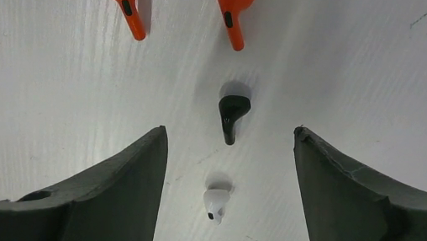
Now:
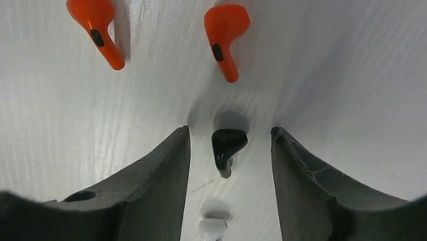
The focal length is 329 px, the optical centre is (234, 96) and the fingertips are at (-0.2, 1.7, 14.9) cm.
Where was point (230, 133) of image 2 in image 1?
[236, 99]
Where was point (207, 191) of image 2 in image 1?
[212, 162]
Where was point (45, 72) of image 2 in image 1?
[72, 45]
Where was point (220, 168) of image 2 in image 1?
[226, 132]
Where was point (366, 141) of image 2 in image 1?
[353, 107]
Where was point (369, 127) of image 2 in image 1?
[355, 93]
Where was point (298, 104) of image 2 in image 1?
[295, 72]
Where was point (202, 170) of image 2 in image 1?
[207, 141]
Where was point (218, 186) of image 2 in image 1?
[222, 156]
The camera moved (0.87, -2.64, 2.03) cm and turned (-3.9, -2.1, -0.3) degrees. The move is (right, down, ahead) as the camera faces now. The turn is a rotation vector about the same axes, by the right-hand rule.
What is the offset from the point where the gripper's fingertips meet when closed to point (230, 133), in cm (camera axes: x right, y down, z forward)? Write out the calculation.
Same point in image 1: (236, 99)
Lens distortion: small
With the camera's turn undone = (236, 99) rotated by (3.9, 2.1, 0.3) degrees = (248, 77)
Disparity in y = 77 - 133 = -56 px
Pixels from centre = 77 - 96 = -19 px
Depth = (focal length * move down - pixels from centre * move ahead) / disparity = (329 * (-2.64) - (-19) * 2.03) / (-56) = (-868.56 - (-38.57)) / (-56) = -829.99 / (-56) = 14.8 cm
Right of the camera = (x - centre x) * depth / focal length = (230 - 234) * 14.8 / 329 = -0.2 cm
Down from the camera = (y - centre y) * depth / focal length = (133 - 96) * 14.8 / 329 = 1.7 cm
Offset = (right, down, depth) - fingertips = (-0.2, 1.7, 14.8) - (-0.2, 1.7, 14.9) = (0.0, 0.0, -0.1) cm
Would closing now pinch that exact spot? yes
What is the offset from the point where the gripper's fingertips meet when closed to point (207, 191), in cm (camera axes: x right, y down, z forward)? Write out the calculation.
Same point in image 1: (212, 162)
Lens distortion: small
With the camera's turn undone = (212, 162) rotated by (3.9, 2.1, 0.3) degrees = (224, 139)
Disparity in y = 139 - 191 = -52 px
Pixels from centre = 139 - 96 = 43 px
Depth = (focal length * move down - pixels from centre * move ahead) / disparity = (329 * (-2.64) - 43 * 2.03) / (-52) = (-868.56 - 87.29) / (-52) = -955.85 / (-52) = 18.4 cm
Right of the camera = (x - centre x) * depth / focal length = (207 - 234) * 18.4 / 329 = -1.5 cm
Down from the camera = (y - centre y) * depth / focal length = (191 - 96) * 18.4 / 329 = 5.3 cm
Offset = (right, down, depth) - fingertips = (-1.5, 5.3, 18.4) - (-0.2, 1.7, 14.9) = (-1.3, 3.6, 3.5) cm
Would closing now pinch that exact spot? no
